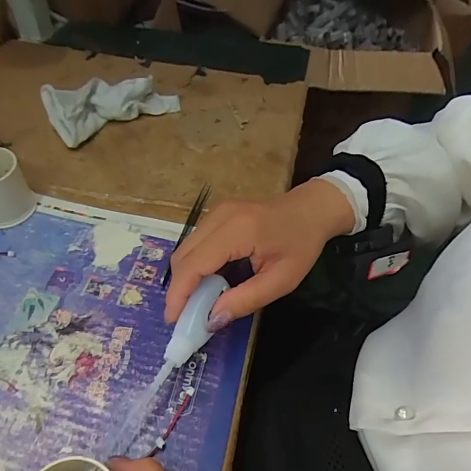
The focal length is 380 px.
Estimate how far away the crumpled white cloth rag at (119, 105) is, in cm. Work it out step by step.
Opposite edges: (59, 137), (177, 95)
Physical size ≈ 14.7 cm
Size in the image = √((177 - 59)² + (137 - 95)²) = 125 px
Distance from the camera = focal length · physical size / size in the image = 380 · 14.7 / 125 = 44.7 cm
